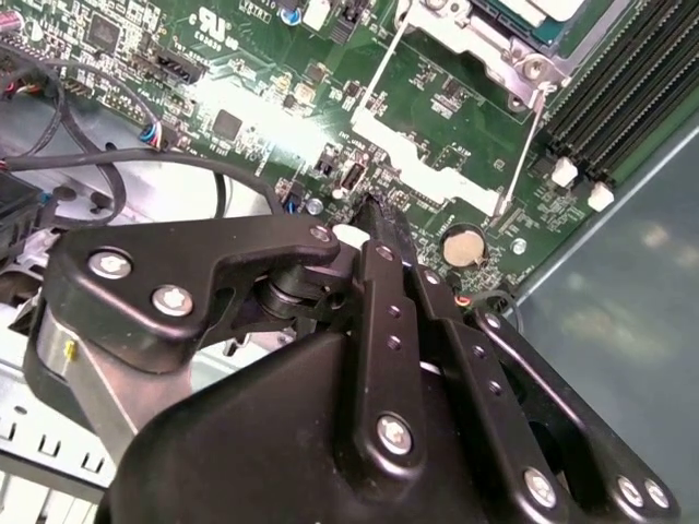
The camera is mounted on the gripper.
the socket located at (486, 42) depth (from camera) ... 16.4 centimeters
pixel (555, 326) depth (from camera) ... 21.5 centimeters
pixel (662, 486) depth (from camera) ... 9.1 centimeters
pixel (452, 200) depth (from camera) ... 20.4 centimeters
